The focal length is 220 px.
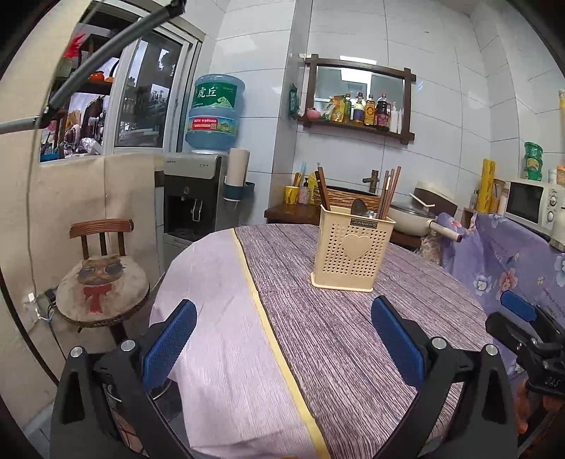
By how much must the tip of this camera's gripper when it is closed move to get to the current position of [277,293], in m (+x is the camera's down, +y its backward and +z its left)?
(0.066, -0.249, 0.010)

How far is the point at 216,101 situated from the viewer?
2.632 ft

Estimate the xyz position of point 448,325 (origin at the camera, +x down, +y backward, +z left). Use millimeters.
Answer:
(170, -300, -319)

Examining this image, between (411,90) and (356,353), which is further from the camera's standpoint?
(411,90)

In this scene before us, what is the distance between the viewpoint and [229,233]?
629 mm

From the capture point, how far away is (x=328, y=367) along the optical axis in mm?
229

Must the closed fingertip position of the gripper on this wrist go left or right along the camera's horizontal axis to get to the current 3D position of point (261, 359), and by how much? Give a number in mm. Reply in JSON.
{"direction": "left", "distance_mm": 26}

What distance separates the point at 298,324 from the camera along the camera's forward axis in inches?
12.02

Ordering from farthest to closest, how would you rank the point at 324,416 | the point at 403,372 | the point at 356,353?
the point at 356,353 > the point at 324,416 > the point at 403,372

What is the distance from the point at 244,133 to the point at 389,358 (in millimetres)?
1130

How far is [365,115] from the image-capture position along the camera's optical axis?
1.118m

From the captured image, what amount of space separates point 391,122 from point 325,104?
1.477ft

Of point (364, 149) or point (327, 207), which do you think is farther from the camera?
point (364, 149)

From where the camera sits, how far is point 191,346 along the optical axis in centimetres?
23.1

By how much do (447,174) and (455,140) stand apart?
10.58 inches

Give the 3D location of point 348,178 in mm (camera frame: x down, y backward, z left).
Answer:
(-386, -1333, -426)

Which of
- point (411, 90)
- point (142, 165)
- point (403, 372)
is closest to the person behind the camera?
point (403, 372)

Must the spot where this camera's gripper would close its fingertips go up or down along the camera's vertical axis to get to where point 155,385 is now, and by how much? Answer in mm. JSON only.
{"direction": "down", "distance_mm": 21}

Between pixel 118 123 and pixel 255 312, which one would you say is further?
pixel 118 123

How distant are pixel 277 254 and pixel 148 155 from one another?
0.798 m

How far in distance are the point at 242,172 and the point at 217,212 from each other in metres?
0.209

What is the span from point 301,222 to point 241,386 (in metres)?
0.879

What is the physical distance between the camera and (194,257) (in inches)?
18.38

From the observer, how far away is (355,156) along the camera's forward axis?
1283 mm

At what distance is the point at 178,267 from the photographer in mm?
412

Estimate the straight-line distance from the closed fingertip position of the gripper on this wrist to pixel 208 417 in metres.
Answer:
0.157

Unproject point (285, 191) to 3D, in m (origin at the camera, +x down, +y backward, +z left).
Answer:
(-0.279, -1.306, -0.015)
